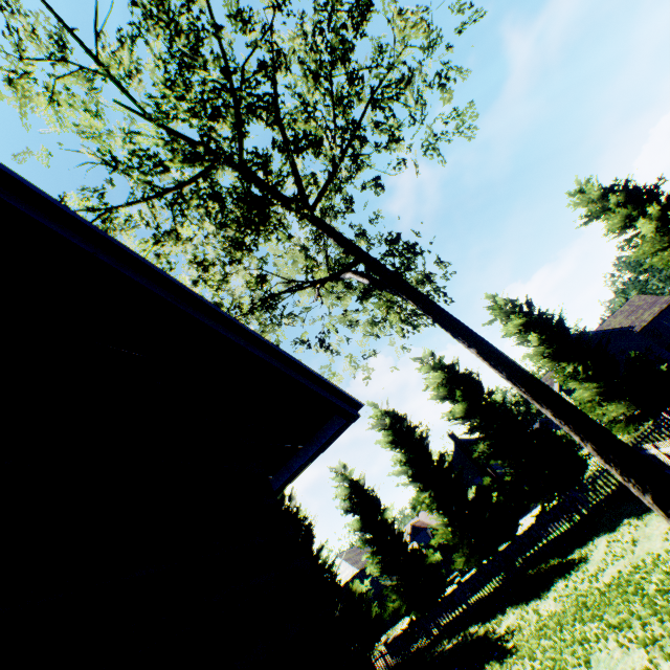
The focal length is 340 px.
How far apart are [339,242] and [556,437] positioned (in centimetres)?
1647

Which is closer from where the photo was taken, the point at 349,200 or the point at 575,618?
the point at 575,618

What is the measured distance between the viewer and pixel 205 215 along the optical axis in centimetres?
1306

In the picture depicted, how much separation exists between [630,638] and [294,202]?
13.2 metres

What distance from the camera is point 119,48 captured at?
11.1m

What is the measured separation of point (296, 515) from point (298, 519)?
39 cm

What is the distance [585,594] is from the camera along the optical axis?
9.08 m

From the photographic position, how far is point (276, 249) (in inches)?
722

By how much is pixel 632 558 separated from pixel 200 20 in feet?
64.5

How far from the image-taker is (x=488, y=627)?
12586mm

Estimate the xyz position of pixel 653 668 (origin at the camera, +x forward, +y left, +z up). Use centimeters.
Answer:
(512, -487, -510)

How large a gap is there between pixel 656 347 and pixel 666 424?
96.4 ft

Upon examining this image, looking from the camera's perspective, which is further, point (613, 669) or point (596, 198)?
point (596, 198)

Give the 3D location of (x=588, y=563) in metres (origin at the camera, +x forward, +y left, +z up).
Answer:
(10.92, -8.28, -7.46)

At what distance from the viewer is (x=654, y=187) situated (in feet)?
67.8

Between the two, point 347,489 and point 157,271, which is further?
point 347,489

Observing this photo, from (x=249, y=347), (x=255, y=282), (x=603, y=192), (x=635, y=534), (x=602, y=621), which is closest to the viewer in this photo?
(x=249, y=347)

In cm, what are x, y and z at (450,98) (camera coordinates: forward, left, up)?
(1216, -420, 857)

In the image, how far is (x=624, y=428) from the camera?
1802 cm

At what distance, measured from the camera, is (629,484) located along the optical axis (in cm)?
728

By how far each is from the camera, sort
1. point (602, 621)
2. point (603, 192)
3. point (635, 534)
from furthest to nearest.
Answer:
point (603, 192) → point (635, 534) → point (602, 621)

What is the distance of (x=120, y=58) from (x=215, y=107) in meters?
3.24

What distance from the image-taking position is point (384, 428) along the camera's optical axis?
2358cm
